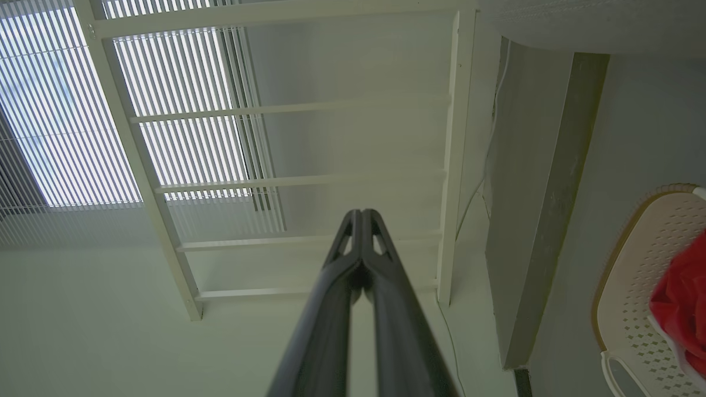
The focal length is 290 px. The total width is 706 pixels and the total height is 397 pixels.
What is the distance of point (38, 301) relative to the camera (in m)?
1.069

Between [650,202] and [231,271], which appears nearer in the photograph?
[650,202]

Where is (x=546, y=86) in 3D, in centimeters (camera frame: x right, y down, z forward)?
(41.5, -24.1, 59.9)

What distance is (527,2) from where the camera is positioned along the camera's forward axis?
0.251m

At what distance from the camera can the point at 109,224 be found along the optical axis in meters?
1.155

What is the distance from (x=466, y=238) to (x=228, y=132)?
2.937ft

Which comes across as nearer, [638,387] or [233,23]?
[638,387]

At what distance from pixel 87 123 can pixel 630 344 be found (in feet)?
5.288

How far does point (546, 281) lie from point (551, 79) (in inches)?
19.64

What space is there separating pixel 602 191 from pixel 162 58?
1.182 meters

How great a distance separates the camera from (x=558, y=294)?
721 mm

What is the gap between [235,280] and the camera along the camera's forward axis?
1030mm

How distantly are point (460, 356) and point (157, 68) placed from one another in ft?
4.253

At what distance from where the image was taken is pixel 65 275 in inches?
43.89

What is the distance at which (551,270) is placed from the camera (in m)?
0.720

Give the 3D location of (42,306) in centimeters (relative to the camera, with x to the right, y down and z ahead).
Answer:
(-123.1, 42.9, 106.0)

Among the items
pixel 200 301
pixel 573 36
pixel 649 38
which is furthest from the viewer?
pixel 200 301

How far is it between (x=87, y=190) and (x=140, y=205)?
0.861 feet

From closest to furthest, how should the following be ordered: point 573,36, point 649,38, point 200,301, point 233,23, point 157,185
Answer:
point 649,38, point 573,36, point 233,23, point 157,185, point 200,301

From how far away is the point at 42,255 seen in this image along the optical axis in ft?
3.803

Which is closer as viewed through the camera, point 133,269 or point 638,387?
point 638,387

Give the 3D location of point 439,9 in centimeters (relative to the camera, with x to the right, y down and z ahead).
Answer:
(18.6, -40.8, 60.3)

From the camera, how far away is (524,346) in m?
0.841
